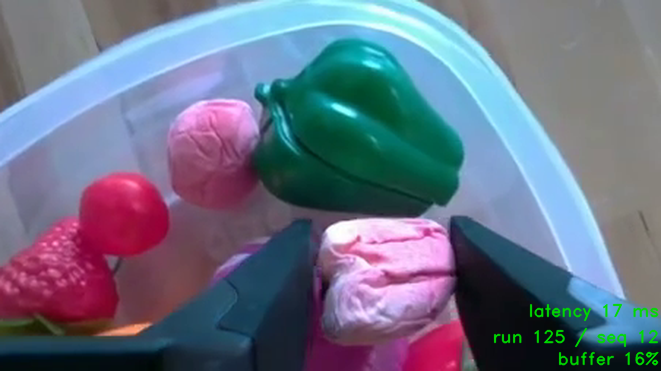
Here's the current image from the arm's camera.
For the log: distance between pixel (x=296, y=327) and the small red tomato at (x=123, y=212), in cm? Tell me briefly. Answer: Just about 7.2 centimeters.
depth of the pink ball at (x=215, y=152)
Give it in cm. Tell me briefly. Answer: 12.9 centimeters.
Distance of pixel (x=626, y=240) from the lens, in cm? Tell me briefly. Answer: That's 16.5 centimeters.
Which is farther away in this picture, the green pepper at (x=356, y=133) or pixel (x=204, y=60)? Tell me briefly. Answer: My answer is pixel (x=204, y=60).
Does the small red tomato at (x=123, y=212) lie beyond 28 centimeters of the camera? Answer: no
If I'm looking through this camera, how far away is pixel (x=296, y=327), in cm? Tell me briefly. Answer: The depth is 8.4 centimeters.
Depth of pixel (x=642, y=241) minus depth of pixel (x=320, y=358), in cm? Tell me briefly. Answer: 5.9 centimeters farther.
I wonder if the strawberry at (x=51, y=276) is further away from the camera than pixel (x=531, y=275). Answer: yes
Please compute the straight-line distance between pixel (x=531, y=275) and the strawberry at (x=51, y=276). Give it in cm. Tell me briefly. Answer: Approximately 12.1 centimeters.
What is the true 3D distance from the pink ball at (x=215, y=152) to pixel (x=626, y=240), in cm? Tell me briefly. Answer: Around 14.3 centimeters.
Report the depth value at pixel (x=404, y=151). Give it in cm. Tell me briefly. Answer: Around 11.6 centimeters.
